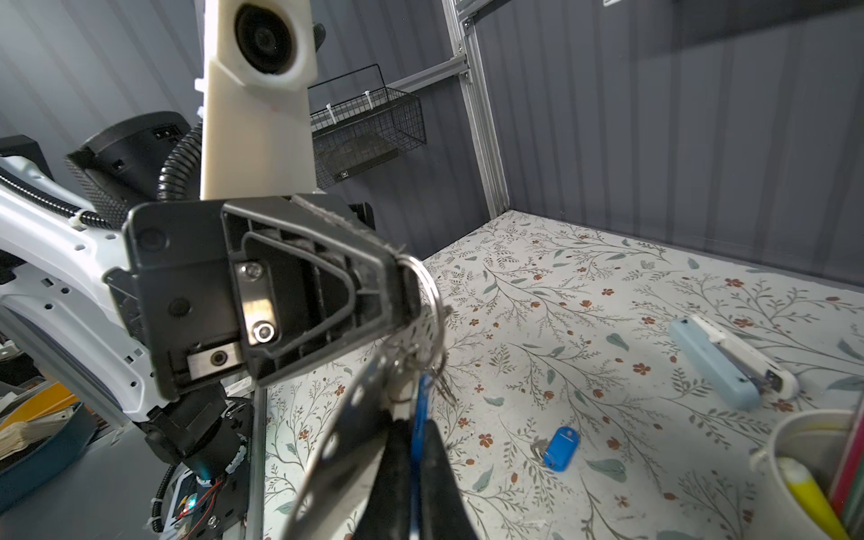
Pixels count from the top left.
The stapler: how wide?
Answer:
5.6 centimetres wide.
